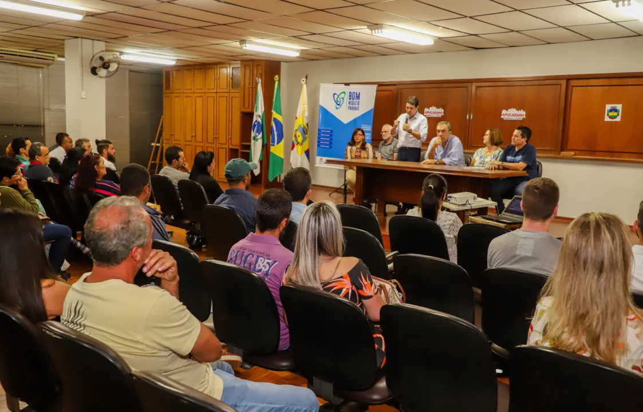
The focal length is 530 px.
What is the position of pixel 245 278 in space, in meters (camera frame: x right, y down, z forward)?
(-0.32, 0.31, 2.21)

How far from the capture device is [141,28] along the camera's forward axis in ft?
26.5

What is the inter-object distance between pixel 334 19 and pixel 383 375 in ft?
18.7

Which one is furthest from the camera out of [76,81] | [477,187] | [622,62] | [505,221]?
[76,81]

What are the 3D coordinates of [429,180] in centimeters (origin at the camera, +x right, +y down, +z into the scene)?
(81, -19, 397)

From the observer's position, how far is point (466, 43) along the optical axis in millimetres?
8391

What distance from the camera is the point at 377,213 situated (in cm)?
777

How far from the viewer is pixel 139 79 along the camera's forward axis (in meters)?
14.2

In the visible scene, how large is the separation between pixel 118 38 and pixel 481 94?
20.8 feet

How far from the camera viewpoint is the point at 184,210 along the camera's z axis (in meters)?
5.43

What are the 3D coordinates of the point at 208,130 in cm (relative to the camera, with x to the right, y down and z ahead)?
(-270, -179, 1258)

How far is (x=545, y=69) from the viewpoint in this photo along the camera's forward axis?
8297 millimetres

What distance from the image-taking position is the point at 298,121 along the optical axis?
10.9 meters

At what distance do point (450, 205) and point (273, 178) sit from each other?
259 inches

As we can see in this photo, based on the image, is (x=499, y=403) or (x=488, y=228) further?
(x=488, y=228)

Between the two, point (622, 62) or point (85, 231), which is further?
point (622, 62)

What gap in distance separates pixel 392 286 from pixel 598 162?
6.84 m

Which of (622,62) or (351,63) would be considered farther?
(351,63)

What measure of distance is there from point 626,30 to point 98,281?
7.63 meters

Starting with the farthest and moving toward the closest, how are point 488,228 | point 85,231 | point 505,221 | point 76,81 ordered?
point 76,81 > point 505,221 > point 488,228 > point 85,231

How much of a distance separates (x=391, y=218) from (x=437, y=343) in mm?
2018

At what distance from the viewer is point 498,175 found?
5758mm

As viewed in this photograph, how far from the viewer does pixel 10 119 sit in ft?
40.3
